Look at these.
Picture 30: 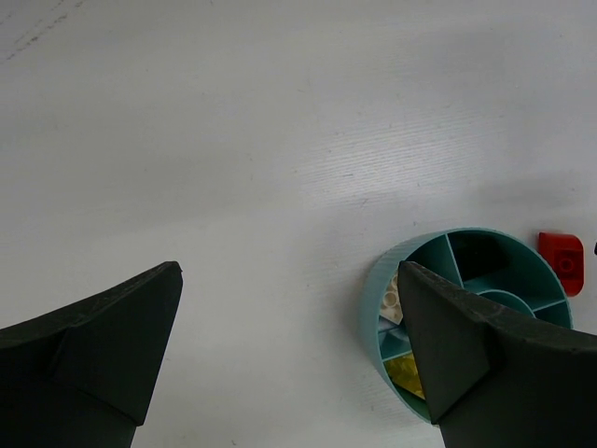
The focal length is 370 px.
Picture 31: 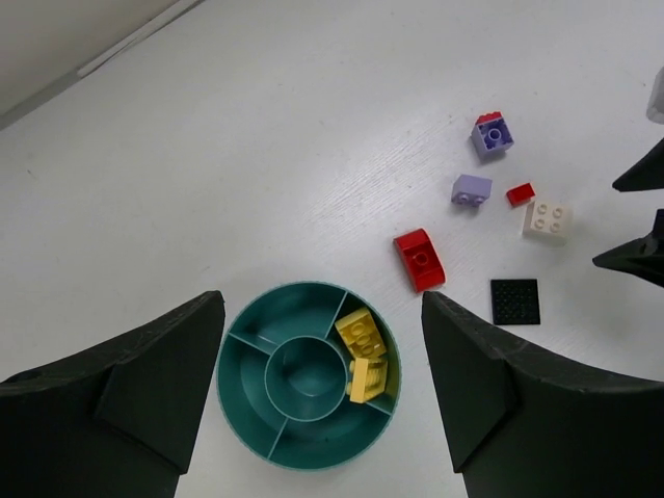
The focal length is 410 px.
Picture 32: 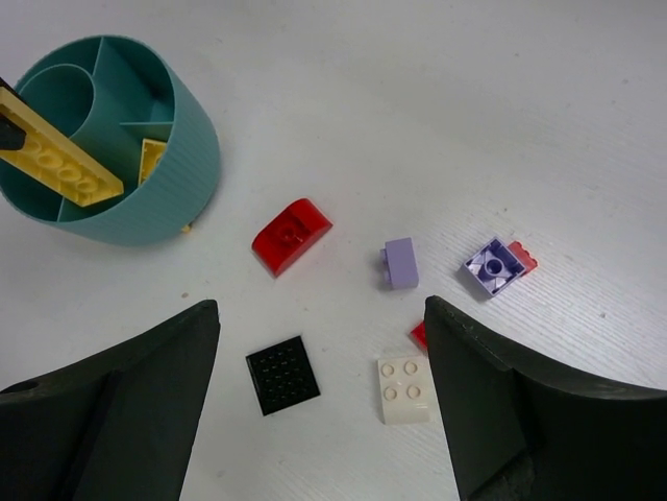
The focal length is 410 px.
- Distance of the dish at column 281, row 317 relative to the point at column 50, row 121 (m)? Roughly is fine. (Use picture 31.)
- 0.35 m.
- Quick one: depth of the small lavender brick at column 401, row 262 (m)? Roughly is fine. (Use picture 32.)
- 0.29 m.
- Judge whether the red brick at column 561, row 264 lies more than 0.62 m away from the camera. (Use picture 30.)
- Nope.
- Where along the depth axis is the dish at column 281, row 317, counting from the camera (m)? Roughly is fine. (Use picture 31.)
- 0.40 m.
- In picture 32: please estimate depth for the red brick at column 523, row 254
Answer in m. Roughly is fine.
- 0.29 m.
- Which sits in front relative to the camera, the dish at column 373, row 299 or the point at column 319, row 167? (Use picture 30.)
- The dish at column 373, row 299.
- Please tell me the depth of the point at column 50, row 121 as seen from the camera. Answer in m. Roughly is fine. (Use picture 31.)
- 0.47 m.
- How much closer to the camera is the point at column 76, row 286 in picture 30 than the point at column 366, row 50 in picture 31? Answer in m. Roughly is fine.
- 0.13 m.
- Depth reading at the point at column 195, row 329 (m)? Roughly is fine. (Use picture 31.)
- 0.12 m.
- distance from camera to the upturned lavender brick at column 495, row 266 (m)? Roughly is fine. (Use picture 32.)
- 0.29 m.
